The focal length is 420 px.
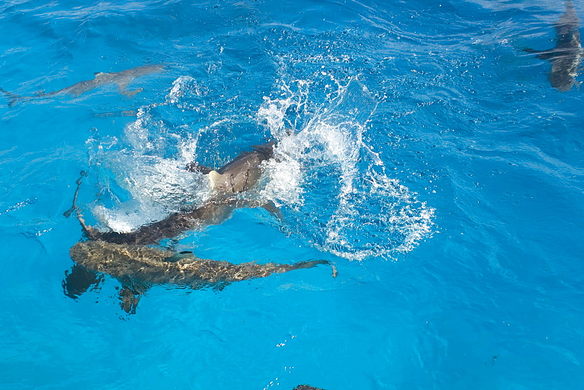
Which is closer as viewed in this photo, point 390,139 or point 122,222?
point 122,222

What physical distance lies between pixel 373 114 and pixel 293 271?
4.19 m

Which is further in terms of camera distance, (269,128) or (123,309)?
(269,128)

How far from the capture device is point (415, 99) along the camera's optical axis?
9520 mm

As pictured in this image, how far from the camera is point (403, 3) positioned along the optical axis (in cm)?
1376

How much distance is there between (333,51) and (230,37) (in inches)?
121

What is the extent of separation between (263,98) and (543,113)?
6.14 metres

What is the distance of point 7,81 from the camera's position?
11.4 meters

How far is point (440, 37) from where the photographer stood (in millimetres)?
11896

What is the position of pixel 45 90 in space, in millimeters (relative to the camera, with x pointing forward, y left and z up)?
(10773, 6373, 2703)

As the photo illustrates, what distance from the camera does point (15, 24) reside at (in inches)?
542

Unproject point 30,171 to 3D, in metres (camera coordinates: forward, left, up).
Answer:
(8.37, 5.26, 0.48)

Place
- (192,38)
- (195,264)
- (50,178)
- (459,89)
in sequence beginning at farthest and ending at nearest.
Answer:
(192,38) → (459,89) → (50,178) → (195,264)

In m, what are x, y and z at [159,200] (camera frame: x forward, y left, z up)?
(7.60, 2.41, -0.09)

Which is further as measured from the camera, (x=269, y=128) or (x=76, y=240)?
(x=269, y=128)

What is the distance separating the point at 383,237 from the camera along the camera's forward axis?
6943mm

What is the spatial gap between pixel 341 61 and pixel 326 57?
44 cm

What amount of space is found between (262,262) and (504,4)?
40.9ft

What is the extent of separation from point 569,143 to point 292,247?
6.15 meters

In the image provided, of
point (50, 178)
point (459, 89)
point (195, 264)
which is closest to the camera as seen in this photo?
point (195, 264)

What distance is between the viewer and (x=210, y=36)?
1219cm

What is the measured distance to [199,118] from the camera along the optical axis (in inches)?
362

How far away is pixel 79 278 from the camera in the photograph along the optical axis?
21.0 feet
